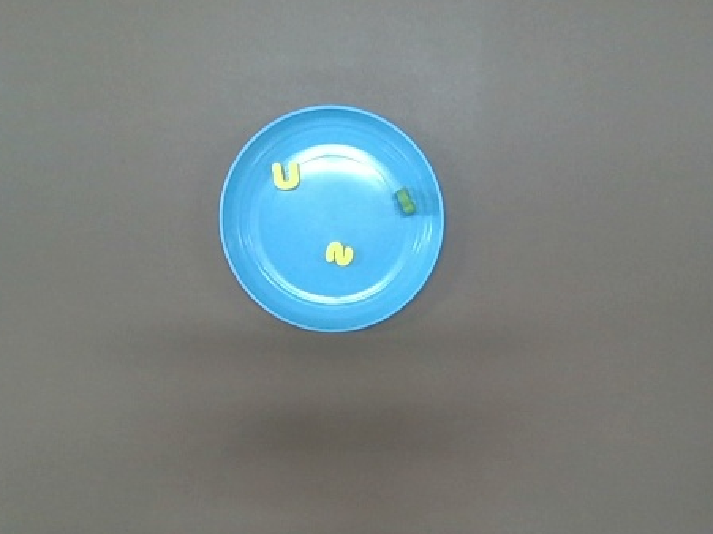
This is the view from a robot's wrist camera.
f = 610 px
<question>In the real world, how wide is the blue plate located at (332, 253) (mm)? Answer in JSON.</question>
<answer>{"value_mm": 198}</answer>
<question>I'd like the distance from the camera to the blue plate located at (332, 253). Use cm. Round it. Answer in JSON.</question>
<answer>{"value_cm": 56}</answer>
